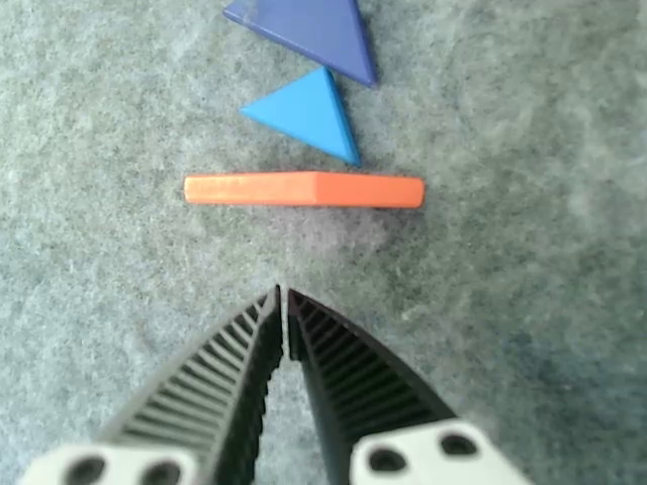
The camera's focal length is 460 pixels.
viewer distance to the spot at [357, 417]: 0.09m.
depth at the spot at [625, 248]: 0.14m.
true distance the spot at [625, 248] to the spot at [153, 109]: 0.19m.
